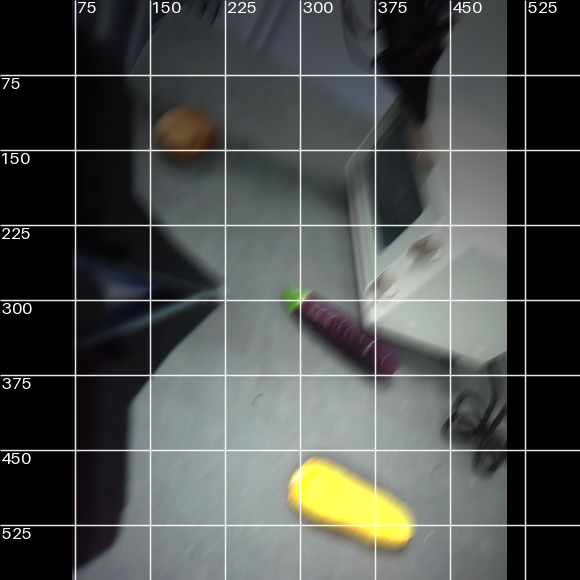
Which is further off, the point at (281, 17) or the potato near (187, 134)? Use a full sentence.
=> As for the point at (281, 17) and the potato near (187, 134), the farther away is the point at (281, 17).
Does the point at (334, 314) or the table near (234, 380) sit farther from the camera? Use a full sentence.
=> In this photo, of the point at (334, 314) and the table near (234, 380), the more distant one is the point at (334, 314).
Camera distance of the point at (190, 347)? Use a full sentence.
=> From where the picture was taken, the point at (190, 347) is about 0.41 m away.
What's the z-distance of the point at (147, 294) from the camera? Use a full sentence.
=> Along the camera's viewing axis, the point at (147, 294) is 0.12 m out.
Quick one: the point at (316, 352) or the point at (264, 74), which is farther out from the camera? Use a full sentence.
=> Of the point at (264, 74) and the point at (316, 352), the more remote from the camera is the point at (264, 74).
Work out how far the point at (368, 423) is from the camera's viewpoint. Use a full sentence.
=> The camera sees the point at (368, 423) at a depth of 0.47 m.
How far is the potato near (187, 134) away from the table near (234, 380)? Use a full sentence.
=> Measured in 3D, the distance from the potato near (187, 134) to the table near (234, 380) is 0.31 m.
